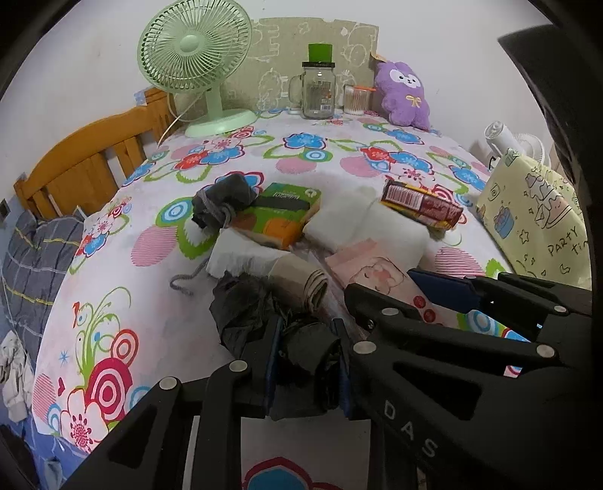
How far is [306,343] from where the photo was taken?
0.297 ft

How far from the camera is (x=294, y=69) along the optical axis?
0.449m

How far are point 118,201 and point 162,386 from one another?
32.8cm

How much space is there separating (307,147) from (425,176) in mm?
182

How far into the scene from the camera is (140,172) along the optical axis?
0.316 metres

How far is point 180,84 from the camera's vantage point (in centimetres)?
28.2

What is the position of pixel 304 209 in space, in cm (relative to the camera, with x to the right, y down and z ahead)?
(0.0, -4.3, 18.2)

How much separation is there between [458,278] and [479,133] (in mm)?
906

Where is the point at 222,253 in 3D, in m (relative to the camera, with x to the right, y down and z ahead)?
(-0.058, -0.007, 0.157)

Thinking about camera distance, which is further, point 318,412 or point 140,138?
point 140,138

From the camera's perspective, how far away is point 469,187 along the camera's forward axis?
273 mm

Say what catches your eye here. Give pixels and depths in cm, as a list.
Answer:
- purple plush toy [403, 94]: 41.2 cm
- rolled beige cloth [302, 283]: 13.2 cm
- green tissue pack [283, 215]: 17.5 cm
- flowery tablecloth [158, 313]: 14.8 cm
- crumpled black plastic bag [302, 351]: 8.9 cm

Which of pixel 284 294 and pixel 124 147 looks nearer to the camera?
pixel 284 294

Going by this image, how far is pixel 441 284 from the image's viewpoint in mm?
118

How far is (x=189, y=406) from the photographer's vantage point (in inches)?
2.43

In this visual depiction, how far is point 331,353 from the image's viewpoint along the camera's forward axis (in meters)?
0.087

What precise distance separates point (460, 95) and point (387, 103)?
361mm

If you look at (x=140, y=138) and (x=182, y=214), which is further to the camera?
(x=140, y=138)
